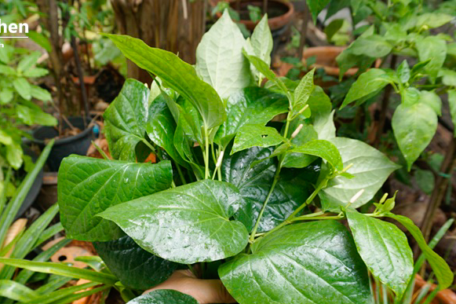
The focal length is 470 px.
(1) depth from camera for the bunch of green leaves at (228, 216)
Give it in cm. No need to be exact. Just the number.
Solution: 46
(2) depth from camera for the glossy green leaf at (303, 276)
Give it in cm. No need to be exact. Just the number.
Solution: 43
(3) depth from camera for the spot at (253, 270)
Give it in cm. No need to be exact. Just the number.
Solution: 43
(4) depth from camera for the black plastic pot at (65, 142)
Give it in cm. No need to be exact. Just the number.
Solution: 117
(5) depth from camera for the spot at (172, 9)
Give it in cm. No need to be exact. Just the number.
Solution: 79
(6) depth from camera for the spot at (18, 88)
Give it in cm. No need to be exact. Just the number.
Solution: 90
